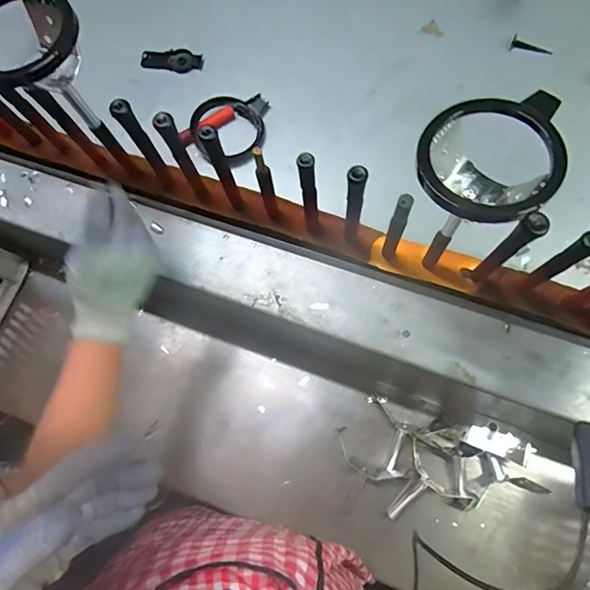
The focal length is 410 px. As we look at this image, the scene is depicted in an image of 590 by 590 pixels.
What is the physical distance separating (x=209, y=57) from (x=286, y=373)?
50.7 cm

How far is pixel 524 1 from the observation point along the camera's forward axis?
621 millimetres

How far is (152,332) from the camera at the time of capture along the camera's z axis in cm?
70.0

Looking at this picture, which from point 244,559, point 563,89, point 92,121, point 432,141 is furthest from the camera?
point 563,89

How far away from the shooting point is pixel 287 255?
54.0cm

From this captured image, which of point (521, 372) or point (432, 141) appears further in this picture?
point (521, 372)

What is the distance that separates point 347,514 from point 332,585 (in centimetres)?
19.1

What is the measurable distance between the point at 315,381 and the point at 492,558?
0.361 metres

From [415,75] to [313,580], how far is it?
25.41 inches

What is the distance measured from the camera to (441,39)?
0.616m

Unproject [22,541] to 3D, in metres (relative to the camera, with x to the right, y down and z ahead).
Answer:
(-0.147, 0.133, 0.223)

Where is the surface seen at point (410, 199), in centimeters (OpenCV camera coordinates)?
(10.7, -8.9, 38.4)

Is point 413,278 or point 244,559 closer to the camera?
point 244,559

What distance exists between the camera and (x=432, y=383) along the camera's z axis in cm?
64.3

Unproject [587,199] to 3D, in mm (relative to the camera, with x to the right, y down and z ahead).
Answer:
(381, -125, 538)

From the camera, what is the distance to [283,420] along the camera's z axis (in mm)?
655

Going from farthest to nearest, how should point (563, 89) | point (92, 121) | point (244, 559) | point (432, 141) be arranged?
point (563, 89), point (92, 121), point (244, 559), point (432, 141)

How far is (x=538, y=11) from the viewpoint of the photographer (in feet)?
2.018

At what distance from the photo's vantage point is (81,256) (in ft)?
1.434

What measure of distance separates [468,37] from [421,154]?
0.446 metres

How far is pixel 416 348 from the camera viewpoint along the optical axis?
19.54 inches

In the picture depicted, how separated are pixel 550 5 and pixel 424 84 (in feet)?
0.738

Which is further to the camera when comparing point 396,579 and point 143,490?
point 396,579
